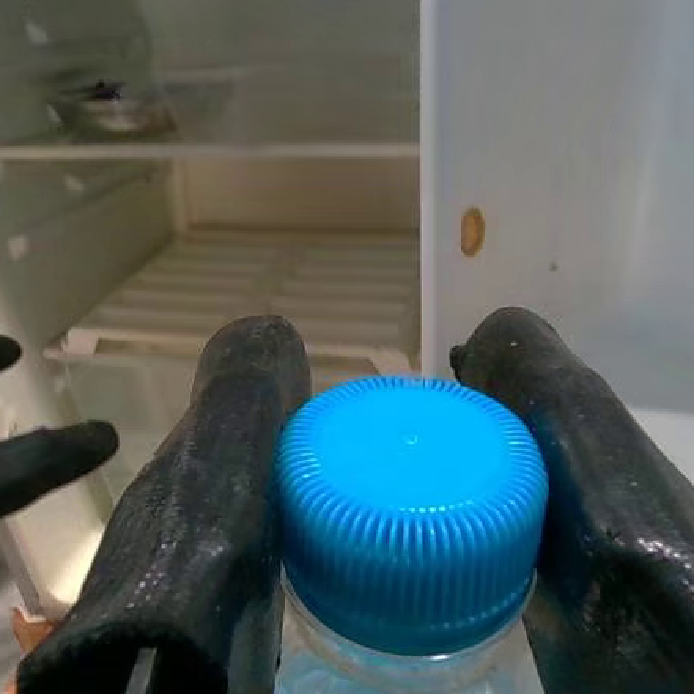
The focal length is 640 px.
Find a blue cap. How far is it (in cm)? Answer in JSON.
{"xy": [413, 480], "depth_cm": 6.3}
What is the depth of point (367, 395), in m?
0.077
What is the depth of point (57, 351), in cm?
54.7
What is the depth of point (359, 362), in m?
0.481
